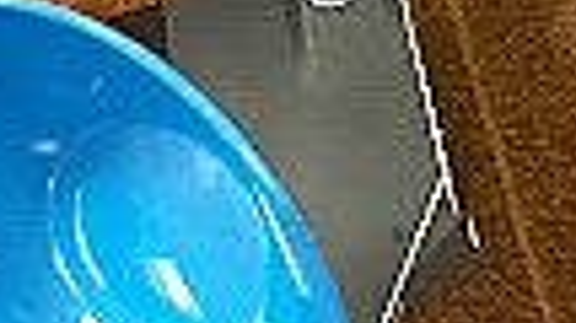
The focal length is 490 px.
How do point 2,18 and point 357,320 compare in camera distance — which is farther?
point 357,320

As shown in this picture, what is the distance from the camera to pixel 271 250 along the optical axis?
0.499ft

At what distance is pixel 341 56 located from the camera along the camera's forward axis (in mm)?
459

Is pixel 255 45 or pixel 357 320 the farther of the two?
pixel 255 45

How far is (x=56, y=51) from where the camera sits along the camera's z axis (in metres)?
0.131

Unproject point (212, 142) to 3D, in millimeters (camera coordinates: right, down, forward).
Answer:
(-23, -6, 148)

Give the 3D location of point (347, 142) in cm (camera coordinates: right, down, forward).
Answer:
(5.3, -1.8, 45.4)

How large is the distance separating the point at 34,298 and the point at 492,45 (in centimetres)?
63.8

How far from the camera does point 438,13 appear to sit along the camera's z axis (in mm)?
675

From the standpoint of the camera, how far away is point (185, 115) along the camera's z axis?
0.470ft

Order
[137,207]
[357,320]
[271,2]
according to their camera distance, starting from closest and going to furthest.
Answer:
[137,207], [357,320], [271,2]

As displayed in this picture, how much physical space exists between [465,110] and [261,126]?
0.325 metres

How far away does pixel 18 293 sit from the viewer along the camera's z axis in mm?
173

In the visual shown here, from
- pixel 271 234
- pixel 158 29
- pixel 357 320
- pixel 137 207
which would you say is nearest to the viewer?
pixel 271 234

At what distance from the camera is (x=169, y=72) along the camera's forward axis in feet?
0.375

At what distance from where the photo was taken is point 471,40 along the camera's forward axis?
0.666 metres

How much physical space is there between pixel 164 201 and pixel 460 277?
1.947ft

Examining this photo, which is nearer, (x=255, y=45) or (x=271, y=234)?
(x=271, y=234)

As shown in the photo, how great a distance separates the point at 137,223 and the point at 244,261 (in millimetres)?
43

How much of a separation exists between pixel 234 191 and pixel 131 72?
4.9 centimetres

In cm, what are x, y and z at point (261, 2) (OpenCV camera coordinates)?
(-2.8, -16.1, 48.7)

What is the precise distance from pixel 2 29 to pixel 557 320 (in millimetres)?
705

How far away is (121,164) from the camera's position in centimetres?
16.6
